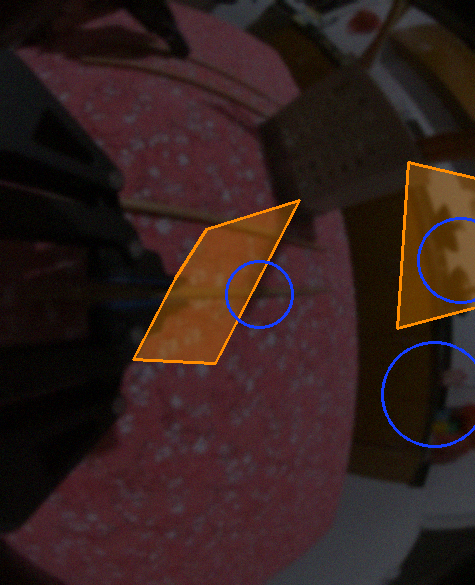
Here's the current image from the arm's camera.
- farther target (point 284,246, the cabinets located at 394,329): cabinets located at 394,329
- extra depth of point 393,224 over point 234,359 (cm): 83
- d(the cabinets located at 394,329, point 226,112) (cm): 129
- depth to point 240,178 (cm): 18
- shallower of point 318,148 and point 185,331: point 185,331
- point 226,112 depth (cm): 18
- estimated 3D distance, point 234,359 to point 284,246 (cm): 11
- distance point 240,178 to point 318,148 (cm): 8
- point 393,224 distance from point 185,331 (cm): 128
